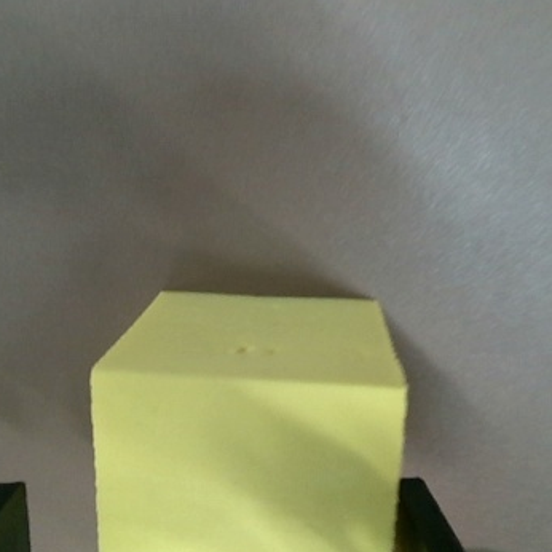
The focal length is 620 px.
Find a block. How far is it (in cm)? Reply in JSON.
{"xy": [249, 415], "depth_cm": 12.3}
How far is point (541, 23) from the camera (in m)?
0.153
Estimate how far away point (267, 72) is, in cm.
16.1
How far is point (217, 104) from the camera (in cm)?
16.4
